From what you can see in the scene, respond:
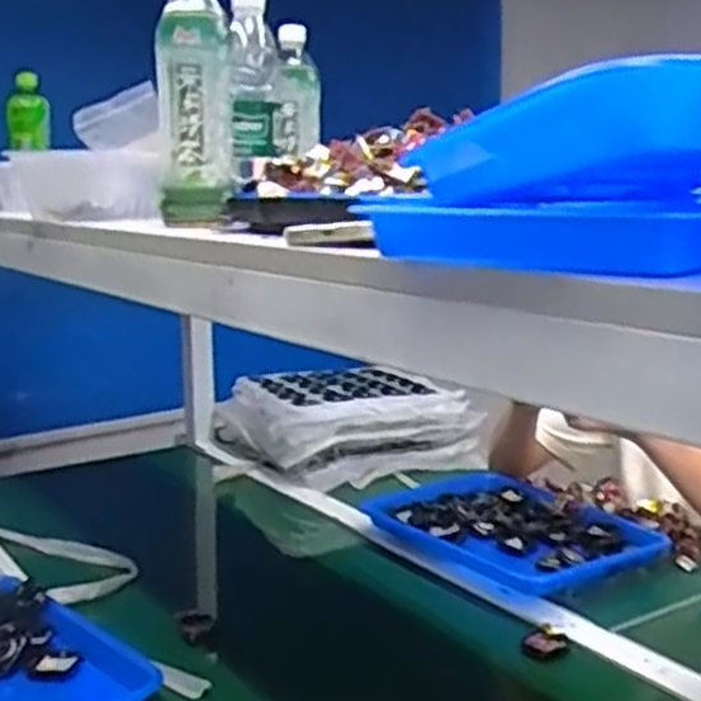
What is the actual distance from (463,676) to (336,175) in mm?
1264

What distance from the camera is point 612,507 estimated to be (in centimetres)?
117.6

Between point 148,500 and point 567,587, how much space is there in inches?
32.92

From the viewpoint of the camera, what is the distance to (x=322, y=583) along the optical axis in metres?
1.616

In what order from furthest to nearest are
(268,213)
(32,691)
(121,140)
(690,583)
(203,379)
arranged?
(203,379)
(690,583)
(121,140)
(32,691)
(268,213)

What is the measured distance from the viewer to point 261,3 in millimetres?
880

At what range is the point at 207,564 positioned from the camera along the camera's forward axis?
1.539 metres

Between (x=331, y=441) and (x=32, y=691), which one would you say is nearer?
(x=32, y=691)

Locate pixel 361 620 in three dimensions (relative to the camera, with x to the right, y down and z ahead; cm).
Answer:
(2.0, 47.5, 167.2)

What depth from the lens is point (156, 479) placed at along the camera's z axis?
1599mm

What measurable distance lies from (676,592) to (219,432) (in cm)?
79.4

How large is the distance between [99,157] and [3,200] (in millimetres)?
321

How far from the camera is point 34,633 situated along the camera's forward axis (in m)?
0.905

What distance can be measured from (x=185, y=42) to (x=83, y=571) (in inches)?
23.81

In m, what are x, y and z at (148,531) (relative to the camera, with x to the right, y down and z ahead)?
(-0.345, 0.310, 1.627)

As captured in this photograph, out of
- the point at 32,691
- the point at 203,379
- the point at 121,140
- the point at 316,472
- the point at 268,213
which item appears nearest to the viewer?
the point at 268,213

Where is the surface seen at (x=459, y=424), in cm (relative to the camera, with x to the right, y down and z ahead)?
(17.1, 11.5, 147.8)

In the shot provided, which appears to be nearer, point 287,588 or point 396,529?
point 396,529

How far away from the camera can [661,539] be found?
108.5cm

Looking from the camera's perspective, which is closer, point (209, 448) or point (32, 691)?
point (32, 691)

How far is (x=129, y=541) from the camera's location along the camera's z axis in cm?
160.1

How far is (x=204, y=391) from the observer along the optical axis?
1531 mm

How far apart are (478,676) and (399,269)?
4.695ft
